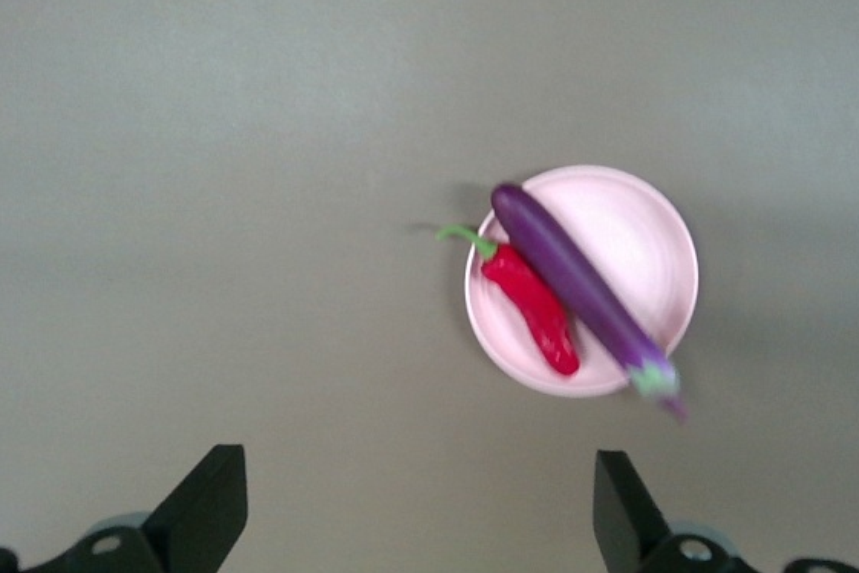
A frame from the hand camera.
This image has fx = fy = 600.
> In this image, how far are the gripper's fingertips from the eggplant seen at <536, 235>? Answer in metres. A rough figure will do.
Approximately 0.33 metres
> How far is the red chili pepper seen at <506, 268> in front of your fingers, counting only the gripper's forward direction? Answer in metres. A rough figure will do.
Approximately 0.34 metres
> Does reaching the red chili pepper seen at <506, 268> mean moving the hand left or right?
Right
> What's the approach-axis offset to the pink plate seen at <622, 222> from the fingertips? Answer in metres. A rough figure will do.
Approximately 0.36 metres
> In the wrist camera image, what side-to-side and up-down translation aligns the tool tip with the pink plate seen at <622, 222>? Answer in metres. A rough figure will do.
0.15 metres right, 0.06 metres up
